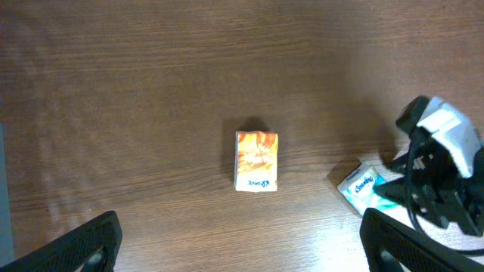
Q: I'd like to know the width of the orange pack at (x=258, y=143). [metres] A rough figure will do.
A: 0.05m
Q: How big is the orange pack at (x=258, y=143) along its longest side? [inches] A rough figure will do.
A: 3in
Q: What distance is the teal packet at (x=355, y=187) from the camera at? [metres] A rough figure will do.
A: 0.33m
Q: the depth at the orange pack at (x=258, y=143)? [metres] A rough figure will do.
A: 0.31m
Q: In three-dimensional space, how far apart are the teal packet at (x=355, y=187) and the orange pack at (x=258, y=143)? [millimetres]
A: 149mm
